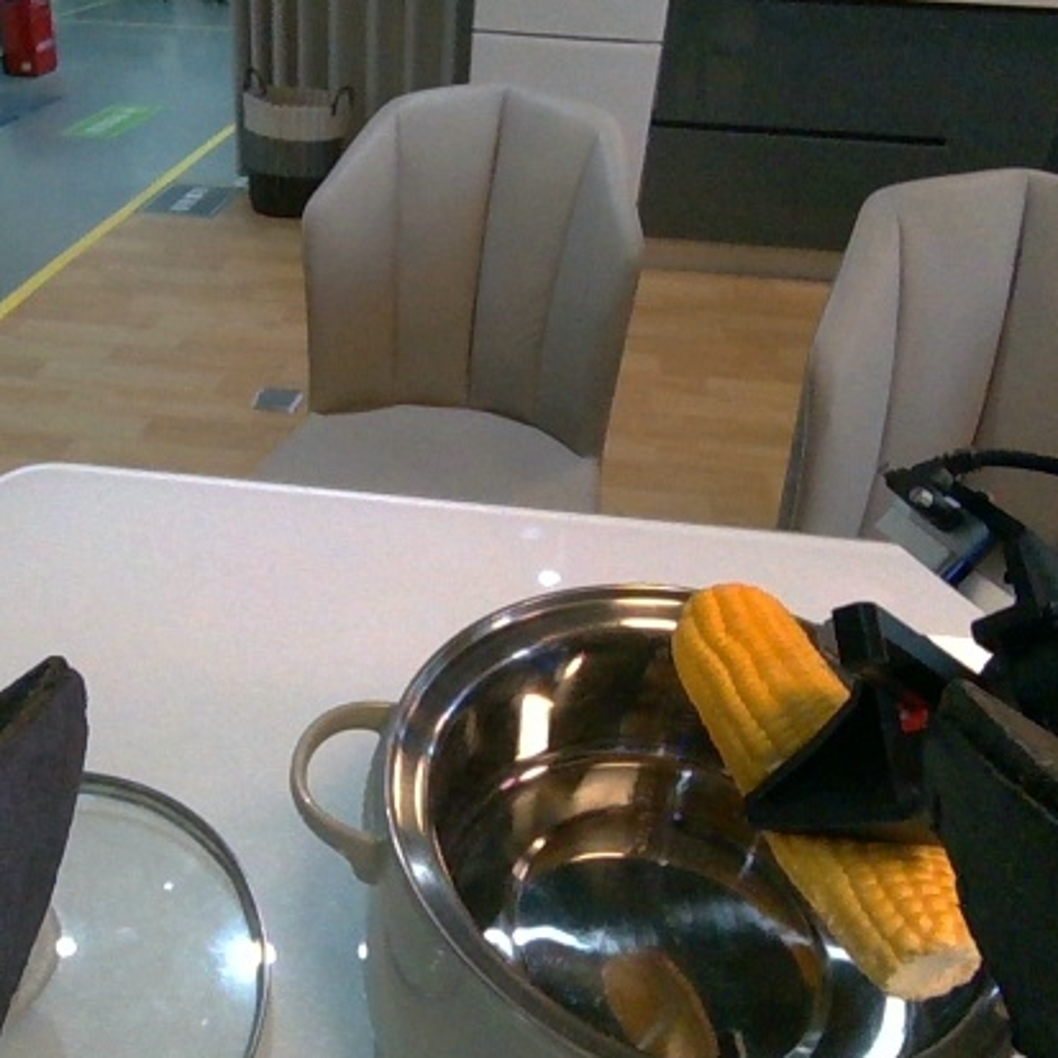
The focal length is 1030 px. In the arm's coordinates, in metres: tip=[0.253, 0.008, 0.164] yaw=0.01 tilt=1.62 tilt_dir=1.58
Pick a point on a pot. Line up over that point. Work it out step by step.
Pot: pixel (452, 746)
Going straight down, the gripper lands: below the picture
Error right in the picture ≈ 0.018 m
Error up in the picture ≈ 0.243 m
Picture right, in the arm's axes = (cos(yaw), sin(yaw)) = (cos(0.01), sin(0.01)) = (1.000, 0.010)
Picture up, in the arm's axes = (-sin(yaw), cos(yaw)) = (-0.010, 1.000)
Move = error right · picture right + error up · picture up = 0.018 · (1.000, 0.010) + 0.243 · (-0.010, 1.000) = (0.016, 0.243) m
Goal = tip + move = (0.253, 0.008) + (0.016, 0.243) = (0.269, 0.251) m
Length of the move = √(0.016² + 0.243²) = 0.244 m
Lined up already (within 0.02 m)? 0.244 ≥ 0.02, so no
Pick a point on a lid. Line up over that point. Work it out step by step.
Lid: pixel (167, 946)
Going straight down, the gripper lands: below the picture
Error right in the picture ≈ -0.108 m
Error up in the picture ≈ 0.242 m
Picture right, in the arm's axes = (cos(yaw), sin(yaw)) = (cos(0.01), sin(0.01)) = (1.000, 0.010)
Picture up, in the arm's axes = (-sin(yaw), cos(yaw)) = (-0.010, 1.000)
Move = error right · picture right + error up · picture up = -0.108 · (1.000, 0.010) + 0.242 · (-0.010, 1.000) = (-0.110, 0.241) m
Goal = tip + move = (0.253, 0.008) + (-0.110, 0.241) = (0.143, 0.249) m
Length of the move = √((-0.110)² + 0.241²) = 0.265 m
Lined up already (within 0.02 m)? 0.265 ≥ 0.02, so no
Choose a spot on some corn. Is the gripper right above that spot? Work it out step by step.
Corn: pixel (759, 675)
Going straight down, the gripper lands: below the picture
Error right in the picture ≈ 0.109 m
Error up in the picture ≈ 0.181 m
Picture right, in the arm's axes = (cos(yaw), sin(yaw)) = (cos(0.01), sin(0.01)) = (1.000, 0.010)
Picture up, in the arm's axes = (-sin(yaw), cos(yaw)) = (-0.010, 1.000)
Move = error right · picture right + error up · picture up = 0.109 · (1.000, 0.010) + 0.181 · (-0.010, 1.000) = (0.107, 0.182) m
Goal = tip + move = (0.253, 0.008) + (0.107, 0.182) = (0.360, 0.190) m
Length of the move = √(0.107² + 0.182²) = 0.211 m
Lined up (within 0.02 m)? 0.211 ≥ 0.02, so no
